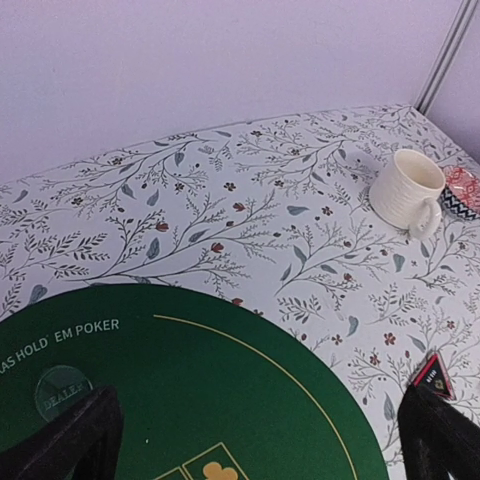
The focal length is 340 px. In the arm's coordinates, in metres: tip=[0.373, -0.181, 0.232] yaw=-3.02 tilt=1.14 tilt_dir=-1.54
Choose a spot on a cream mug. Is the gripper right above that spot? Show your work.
Cream mug: at (405, 190)
Going straight down, the gripper lands at: (213, 449)
Offset right in the image ≈ 0.235 m
Offset up in the image ≈ 0.307 m
Image right, in the arm's axes = (cos(yaw), sin(yaw)) = (cos(-3.02), sin(-3.02)) = (-0.993, -0.121)
Image up, in the arm's axes = (-sin(yaw), cos(yaw)) = (0.121, -0.993)
Move = offset right * image right + offset up * image up = 0.235 * (-0.993, -0.121) + 0.307 * (0.121, -0.993) = (-0.196, -0.333) m
Goal = tip + move = (0.373, -0.181) + (-0.196, -0.333) = (0.177, -0.514) m
Length of the move = sqrt((-0.196)^2 + (-0.333)^2) = 0.386 m
Lined up (within 0.02 m)? 0.386 >= 0.02, so no
